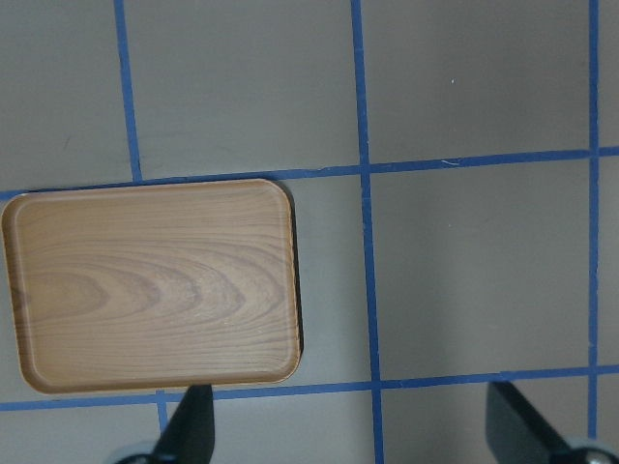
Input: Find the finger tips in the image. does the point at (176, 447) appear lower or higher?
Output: In the image, the point at (176, 447) appears lower than the finger tips.
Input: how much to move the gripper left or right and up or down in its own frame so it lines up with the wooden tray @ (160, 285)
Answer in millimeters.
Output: Go 182 mm left and 37 mm down.
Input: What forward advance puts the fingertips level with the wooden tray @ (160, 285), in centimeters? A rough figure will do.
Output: 33 cm forward.
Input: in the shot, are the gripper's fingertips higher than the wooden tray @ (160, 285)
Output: No.
